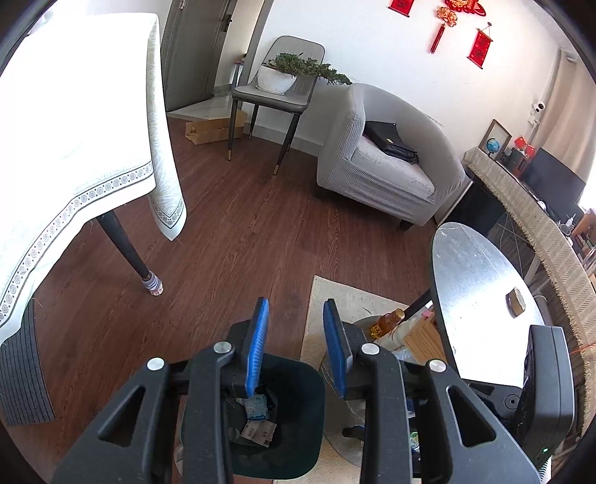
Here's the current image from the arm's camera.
> Estimate how far from the lens the point at (268, 179) is. Use inches. Format: JSON
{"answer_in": 48.2}
> Give a pixel on the bin, and its distance along the optical axis in inches. Format: JSON
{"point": [302, 421], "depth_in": 14.4}
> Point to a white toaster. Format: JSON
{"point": null}
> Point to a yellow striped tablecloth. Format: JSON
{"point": null}
> Does the photo show an oval metal tabletop? Format: JSON
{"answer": true}
> Which one is deeper in the image, the point at (436, 131) or the dark leg @ (130, 257)? Format: JSON
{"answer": "point at (436, 131)"}
